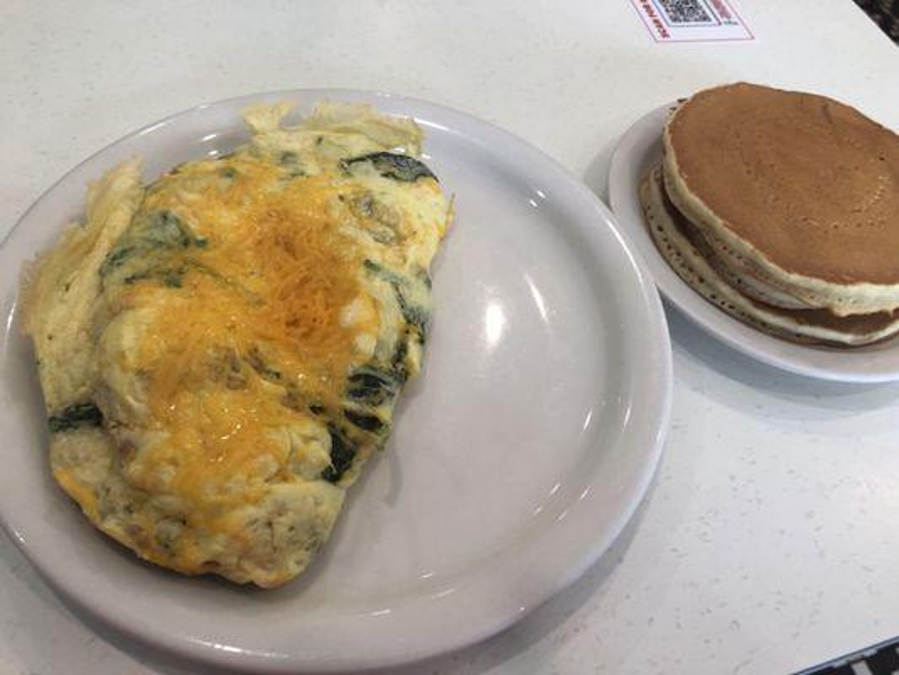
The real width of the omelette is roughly 5.8 inches.
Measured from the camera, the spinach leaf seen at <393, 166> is 18.0 inches away.
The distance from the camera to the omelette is 14.6 inches.
